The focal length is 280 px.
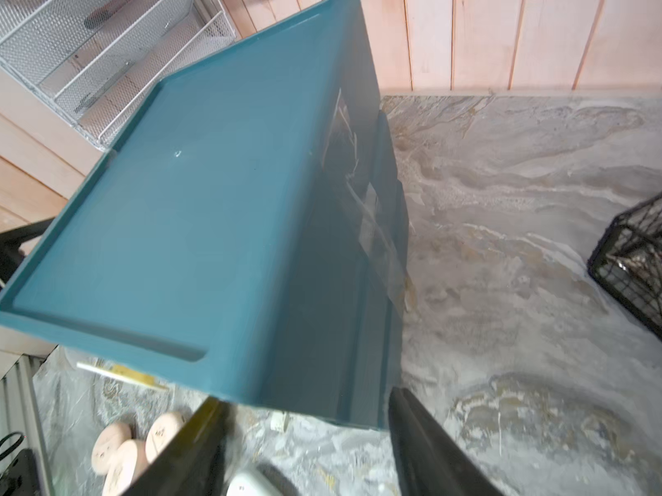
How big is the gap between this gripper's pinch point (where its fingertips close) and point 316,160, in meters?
0.082

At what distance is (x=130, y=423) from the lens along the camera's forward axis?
0.350 meters

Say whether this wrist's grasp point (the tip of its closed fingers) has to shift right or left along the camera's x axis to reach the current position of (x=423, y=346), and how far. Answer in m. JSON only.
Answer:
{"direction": "right", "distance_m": 0.092}

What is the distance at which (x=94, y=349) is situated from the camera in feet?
0.318

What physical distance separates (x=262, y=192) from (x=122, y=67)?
53.8 centimetres

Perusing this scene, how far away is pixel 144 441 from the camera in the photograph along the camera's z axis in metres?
0.319

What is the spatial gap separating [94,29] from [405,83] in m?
0.509

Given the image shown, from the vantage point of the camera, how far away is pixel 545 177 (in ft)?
1.004

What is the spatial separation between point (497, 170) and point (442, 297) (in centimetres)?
15.8

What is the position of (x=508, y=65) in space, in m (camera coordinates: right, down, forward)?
(0.239, -0.232, 0.390)

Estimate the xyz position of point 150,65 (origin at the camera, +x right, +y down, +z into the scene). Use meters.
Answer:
(-0.331, -0.312, 0.483)

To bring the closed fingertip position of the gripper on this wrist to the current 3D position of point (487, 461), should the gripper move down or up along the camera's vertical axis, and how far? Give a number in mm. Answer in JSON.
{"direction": "down", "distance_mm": 99}

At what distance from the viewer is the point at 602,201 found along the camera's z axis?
0.903 feet

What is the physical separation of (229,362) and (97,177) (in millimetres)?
196

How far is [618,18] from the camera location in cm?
30.7

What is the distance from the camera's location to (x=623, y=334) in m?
0.226

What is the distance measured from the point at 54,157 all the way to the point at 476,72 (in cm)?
69.7

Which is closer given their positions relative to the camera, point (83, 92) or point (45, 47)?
point (45, 47)

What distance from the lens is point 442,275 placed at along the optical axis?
295 mm

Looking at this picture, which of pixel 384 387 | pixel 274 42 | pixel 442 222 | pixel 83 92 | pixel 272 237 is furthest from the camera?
pixel 83 92

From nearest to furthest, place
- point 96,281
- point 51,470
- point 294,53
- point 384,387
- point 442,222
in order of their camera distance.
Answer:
point 96,281 < point 294,53 < point 384,387 < point 442,222 < point 51,470

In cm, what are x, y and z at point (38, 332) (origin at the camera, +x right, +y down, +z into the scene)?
(-13.4, 3.6, 11.8)

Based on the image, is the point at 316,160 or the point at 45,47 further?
the point at 45,47

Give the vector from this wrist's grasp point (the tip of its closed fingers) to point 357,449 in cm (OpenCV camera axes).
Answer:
(2.8, 11.6, 15.3)

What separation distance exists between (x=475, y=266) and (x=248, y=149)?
0.250 m

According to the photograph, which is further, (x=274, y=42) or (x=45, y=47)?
(x=45, y=47)

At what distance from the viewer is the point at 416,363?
0.871 feet
